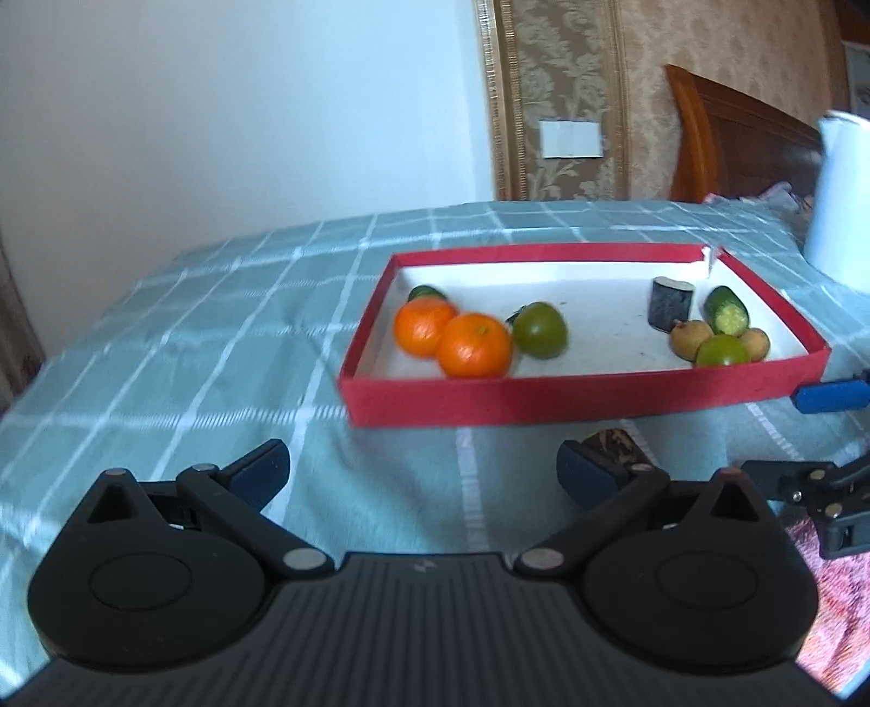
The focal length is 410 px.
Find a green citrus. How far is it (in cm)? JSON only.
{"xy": [539, 330], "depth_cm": 23.2}
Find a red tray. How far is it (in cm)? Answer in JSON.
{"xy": [587, 394], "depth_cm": 18.2}
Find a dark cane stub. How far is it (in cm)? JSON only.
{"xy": [670, 304], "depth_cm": 24.8}
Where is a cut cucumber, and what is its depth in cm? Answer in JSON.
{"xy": [726, 310], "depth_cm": 23.0}
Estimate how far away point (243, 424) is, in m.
0.222
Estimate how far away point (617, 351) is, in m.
0.246
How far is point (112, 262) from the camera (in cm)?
71.7
